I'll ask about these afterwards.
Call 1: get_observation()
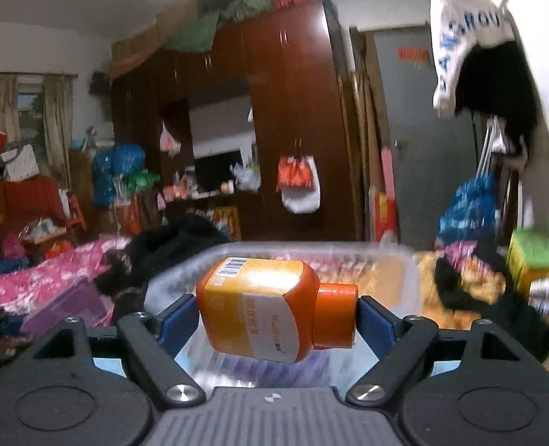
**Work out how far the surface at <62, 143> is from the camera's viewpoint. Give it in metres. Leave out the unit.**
3.03

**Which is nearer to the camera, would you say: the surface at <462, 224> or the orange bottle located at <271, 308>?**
orange bottle located at <271, 308>

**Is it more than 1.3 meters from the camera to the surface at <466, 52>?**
No

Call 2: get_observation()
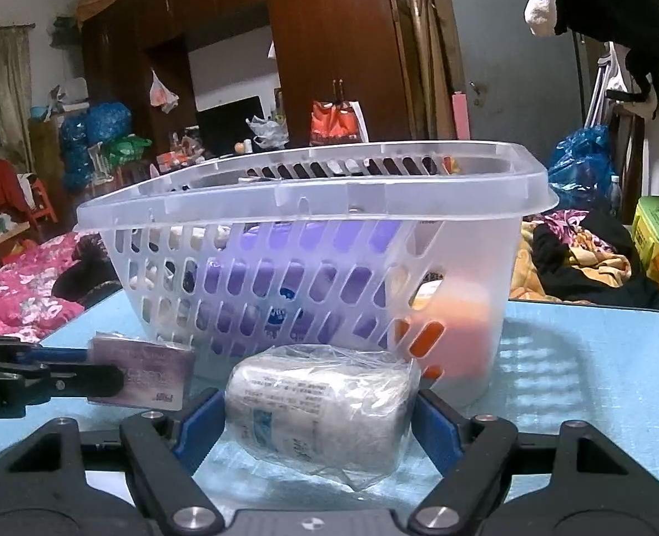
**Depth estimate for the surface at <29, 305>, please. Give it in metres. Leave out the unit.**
1.03

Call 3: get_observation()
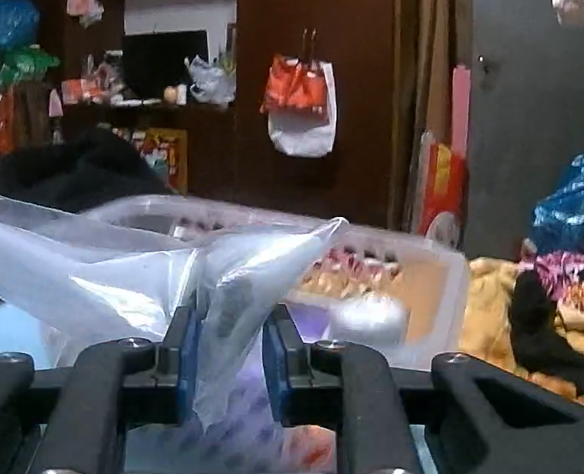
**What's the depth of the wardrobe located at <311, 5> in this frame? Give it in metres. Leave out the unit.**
2.38

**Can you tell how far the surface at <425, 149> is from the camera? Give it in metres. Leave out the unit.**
2.56

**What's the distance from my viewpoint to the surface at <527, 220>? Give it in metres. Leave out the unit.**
2.55

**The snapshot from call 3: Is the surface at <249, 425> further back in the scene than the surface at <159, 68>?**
No

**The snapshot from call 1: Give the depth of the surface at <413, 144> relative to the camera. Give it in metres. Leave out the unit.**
2.38

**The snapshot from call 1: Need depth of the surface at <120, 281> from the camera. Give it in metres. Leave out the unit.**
1.24

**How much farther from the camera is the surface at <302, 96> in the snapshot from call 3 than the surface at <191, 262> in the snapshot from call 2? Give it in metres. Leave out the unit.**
2.22

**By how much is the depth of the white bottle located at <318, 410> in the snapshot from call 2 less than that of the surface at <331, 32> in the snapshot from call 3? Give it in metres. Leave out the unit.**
2.27

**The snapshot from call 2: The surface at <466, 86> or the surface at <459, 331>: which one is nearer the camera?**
surface at <459, 331>

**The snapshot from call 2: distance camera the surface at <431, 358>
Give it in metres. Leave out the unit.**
0.20

